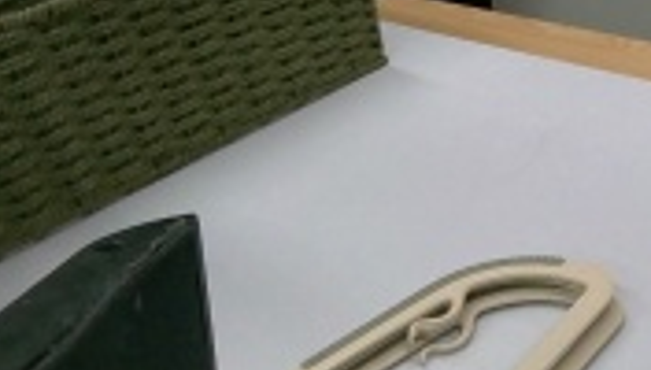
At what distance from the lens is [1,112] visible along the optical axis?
1.510 ft

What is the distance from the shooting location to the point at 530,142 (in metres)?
0.460

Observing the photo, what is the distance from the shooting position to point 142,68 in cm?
49.7

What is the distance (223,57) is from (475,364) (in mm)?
281

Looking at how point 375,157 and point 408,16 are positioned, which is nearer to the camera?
point 375,157

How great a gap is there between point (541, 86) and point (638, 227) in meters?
0.174

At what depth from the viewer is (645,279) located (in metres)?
0.337

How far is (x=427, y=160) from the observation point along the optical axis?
0.471 meters

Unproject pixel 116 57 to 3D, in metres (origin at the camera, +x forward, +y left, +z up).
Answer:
(0.487, 0.113, 0.072)

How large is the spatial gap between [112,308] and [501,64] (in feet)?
1.684

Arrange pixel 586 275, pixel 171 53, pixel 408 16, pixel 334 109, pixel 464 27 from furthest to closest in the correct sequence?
pixel 408 16 → pixel 464 27 → pixel 334 109 → pixel 171 53 → pixel 586 275

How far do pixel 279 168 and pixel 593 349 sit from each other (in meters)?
0.248

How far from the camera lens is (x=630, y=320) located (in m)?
0.318

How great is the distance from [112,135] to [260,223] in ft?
0.356

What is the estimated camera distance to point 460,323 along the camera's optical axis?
0.341 m

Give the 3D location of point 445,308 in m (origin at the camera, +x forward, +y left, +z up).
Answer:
(0.351, -0.053, -0.055)

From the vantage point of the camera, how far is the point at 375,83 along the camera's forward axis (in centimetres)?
57.9

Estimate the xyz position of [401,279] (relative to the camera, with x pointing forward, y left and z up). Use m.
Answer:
(0.382, -0.037, -0.045)

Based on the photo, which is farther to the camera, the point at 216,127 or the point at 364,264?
the point at 216,127

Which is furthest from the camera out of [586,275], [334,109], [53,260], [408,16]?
[408,16]

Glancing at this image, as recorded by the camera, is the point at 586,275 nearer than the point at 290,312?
Yes

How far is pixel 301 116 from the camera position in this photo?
561 mm

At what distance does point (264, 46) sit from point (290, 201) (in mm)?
125
